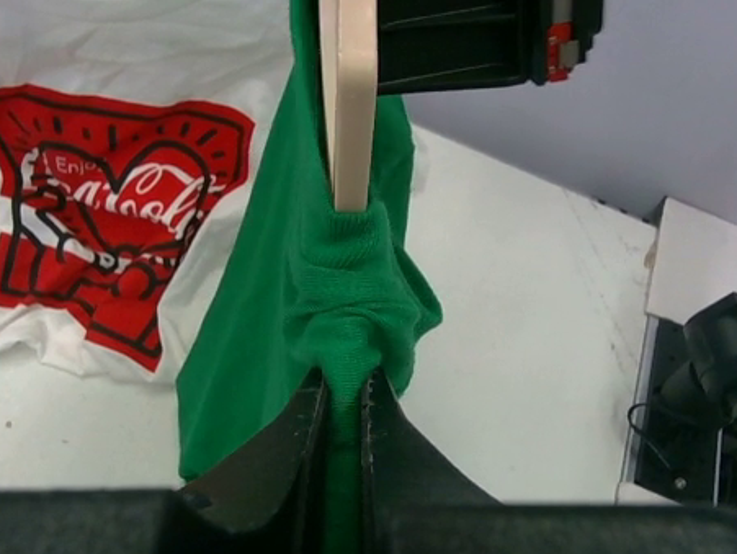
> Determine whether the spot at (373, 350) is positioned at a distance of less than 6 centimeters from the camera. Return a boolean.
false
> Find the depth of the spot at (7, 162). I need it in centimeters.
58.1 centimeters
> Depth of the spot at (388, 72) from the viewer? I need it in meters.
0.246 meters
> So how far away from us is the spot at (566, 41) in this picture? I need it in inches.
8.8 inches
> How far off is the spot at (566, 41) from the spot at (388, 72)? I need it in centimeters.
6.6 centimeters
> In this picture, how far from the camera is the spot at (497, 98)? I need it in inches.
31.3 inches
